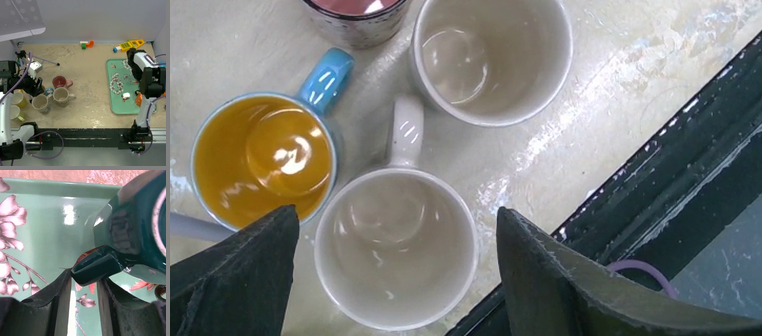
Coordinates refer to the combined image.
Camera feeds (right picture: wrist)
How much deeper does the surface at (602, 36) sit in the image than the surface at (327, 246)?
Around 15.7 cm
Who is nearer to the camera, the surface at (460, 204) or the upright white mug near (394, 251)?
The surface at (460, 204)
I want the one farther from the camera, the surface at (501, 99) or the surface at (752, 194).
The surface at (752, 194)
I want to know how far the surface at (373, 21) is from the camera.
Around 26.4 cm
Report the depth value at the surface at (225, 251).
Around 10.0 cm
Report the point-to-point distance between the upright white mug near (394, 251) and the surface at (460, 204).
Around 14.1 cm
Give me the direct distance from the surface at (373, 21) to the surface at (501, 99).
Around 10.9 cm
